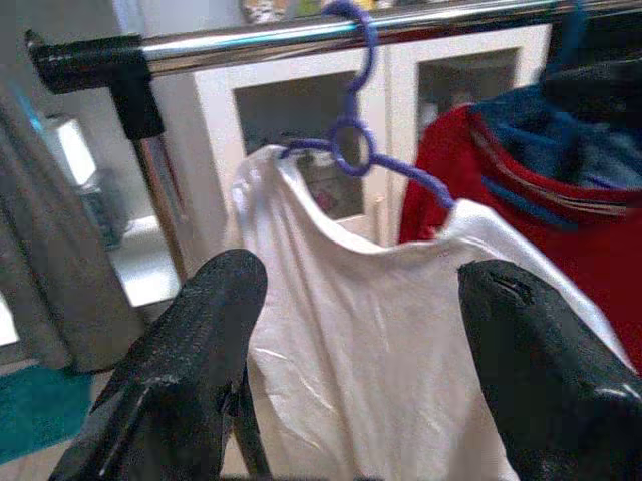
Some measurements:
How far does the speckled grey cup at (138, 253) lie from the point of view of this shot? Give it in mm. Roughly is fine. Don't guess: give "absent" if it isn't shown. absent
Need the farther of the spot at pixel (521, 285) and the spot at pixel (534, 189) from the camera. The spot at pixel (534, 189), by depth.
Locate the white garment and estimate the distance from the camera (mm). Don't guess: give "absent" if it isn't shown. (382, 330), 310 mm
